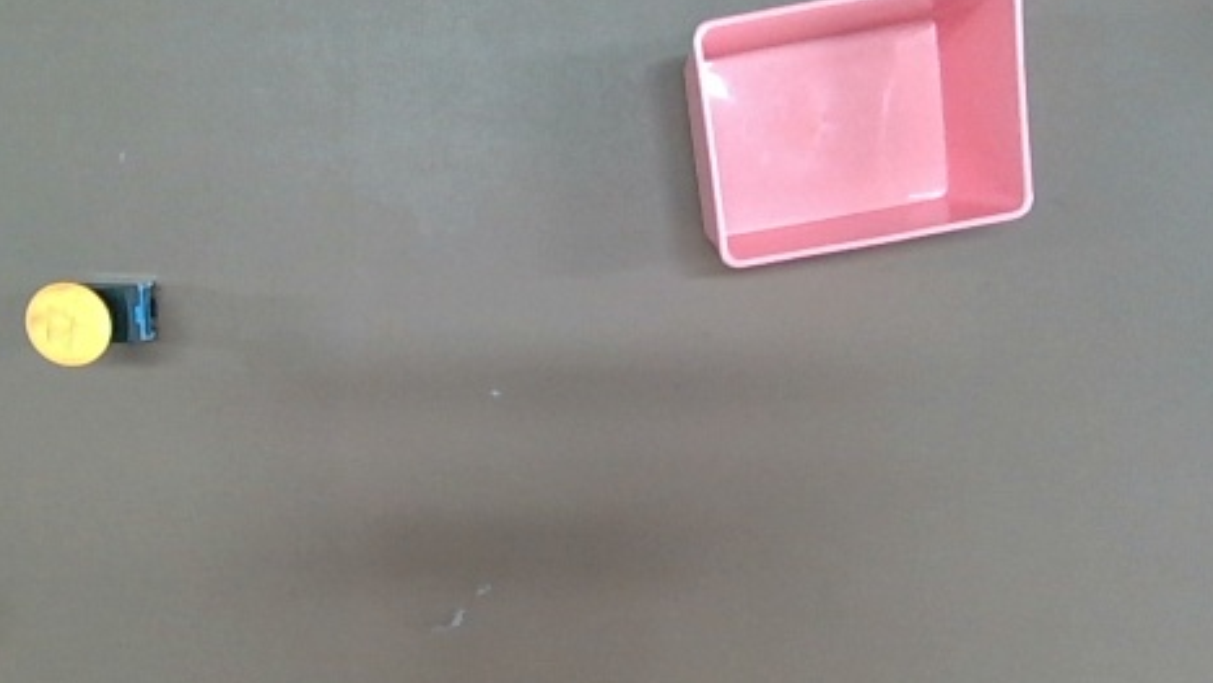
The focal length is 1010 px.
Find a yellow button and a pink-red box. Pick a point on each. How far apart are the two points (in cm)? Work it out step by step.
Yellow button: pixel (68, 323), depth ≈ 46.4 cm
Pink-red box: pixel (861, 118), depth ≈ 51.4 cm
Offset across the image ≈ 40.1 cm
Depth offset = 51.4 - 46.4 = 5.0 cm
Distance = √(offset across the image² + depth offset²) = √(40.1² + 5.0²) = 40.4 cm
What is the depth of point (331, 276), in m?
0.535
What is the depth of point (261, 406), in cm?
55.3
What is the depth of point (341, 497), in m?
0.565
